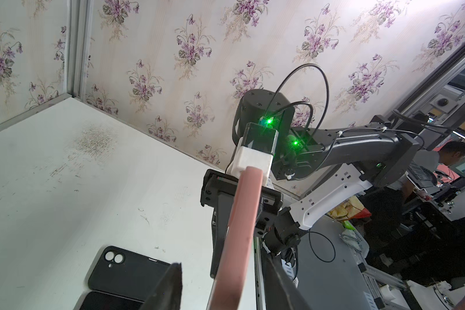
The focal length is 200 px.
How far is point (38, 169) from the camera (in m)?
0.442
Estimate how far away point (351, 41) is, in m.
0.599
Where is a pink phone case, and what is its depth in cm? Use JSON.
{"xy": [229, 282], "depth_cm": 7.7}
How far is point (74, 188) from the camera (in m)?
0.452
